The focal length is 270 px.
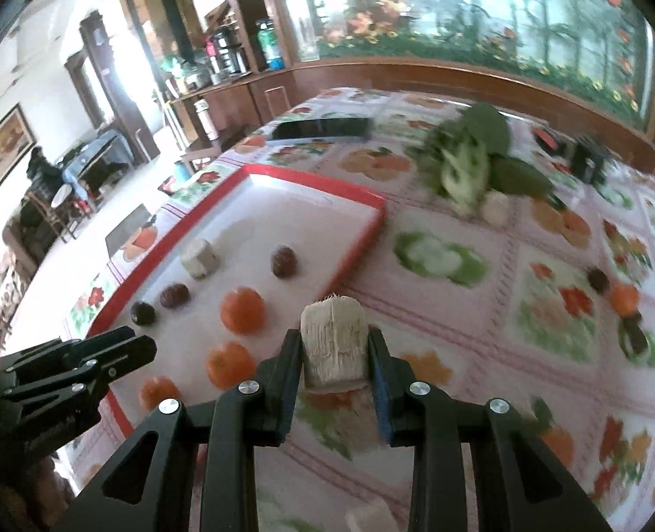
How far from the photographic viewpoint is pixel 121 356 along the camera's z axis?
0.111m

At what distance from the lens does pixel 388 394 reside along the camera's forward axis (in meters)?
0.075

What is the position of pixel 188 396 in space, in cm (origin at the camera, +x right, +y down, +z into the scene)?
(-11.0, 10.2, 17.2)

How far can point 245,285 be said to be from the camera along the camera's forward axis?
0.229 meters

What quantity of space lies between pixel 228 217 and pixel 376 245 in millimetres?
175

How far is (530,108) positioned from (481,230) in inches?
38.94

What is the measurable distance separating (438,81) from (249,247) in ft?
3.488

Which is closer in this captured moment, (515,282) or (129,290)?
(515,282)

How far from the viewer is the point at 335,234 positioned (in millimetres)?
247

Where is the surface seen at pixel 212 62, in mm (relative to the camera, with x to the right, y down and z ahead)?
(-712, -1256, 1189)

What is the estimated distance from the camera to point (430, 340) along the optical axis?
0.171 m

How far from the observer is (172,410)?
62mm

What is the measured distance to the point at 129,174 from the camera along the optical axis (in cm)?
274.3

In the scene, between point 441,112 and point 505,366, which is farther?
point 441,112

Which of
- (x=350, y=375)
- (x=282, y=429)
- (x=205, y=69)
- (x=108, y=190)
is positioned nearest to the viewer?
(x=282, y=429)

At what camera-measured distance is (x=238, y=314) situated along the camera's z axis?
180mm

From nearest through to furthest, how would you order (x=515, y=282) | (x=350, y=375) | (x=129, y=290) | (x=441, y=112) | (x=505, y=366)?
(x=350, y=375)
(x=505, y=366)
(x=515, y=282)
(x=129, y=290)
(x=441, y=112)

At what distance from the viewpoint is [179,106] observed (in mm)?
1505

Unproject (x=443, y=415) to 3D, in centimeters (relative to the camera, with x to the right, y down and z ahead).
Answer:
(3.3, 4.3, 6.3)

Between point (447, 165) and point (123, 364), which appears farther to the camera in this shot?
point (447, 165)

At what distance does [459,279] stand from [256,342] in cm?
16.5

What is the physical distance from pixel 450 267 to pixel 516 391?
0.366 feet

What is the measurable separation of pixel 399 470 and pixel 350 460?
0.102ft
